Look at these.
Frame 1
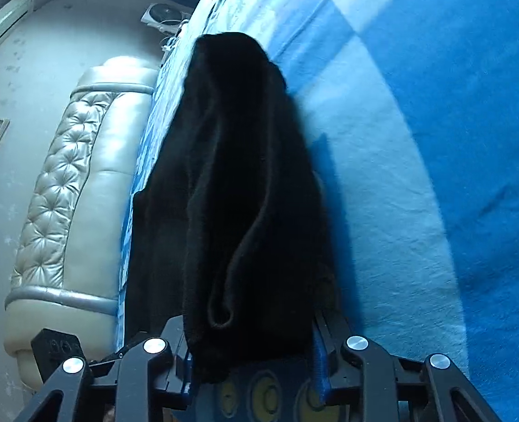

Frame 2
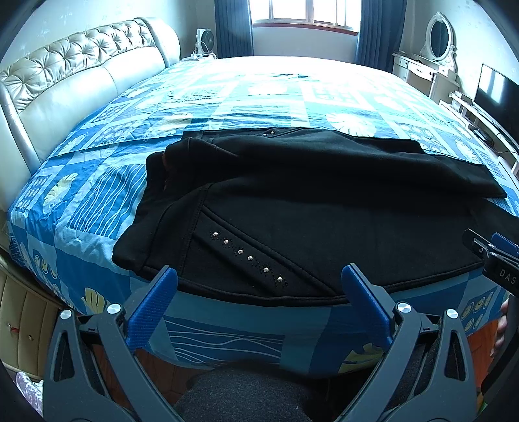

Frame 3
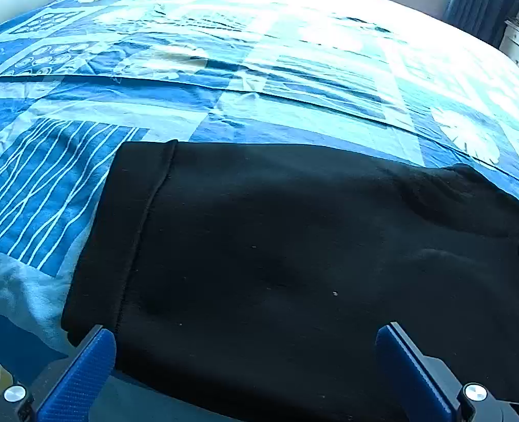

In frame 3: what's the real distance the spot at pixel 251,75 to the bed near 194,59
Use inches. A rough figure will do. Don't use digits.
four inches
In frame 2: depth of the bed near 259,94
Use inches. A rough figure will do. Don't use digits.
twenty-one inches
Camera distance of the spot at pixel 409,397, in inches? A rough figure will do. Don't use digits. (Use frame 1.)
two inches
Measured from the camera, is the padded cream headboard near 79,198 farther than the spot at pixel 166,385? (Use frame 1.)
yes
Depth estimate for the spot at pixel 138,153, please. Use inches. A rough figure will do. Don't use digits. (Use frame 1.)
fifty-two inches
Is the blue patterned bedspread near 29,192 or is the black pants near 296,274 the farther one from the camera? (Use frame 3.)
the blue patterned bedspread
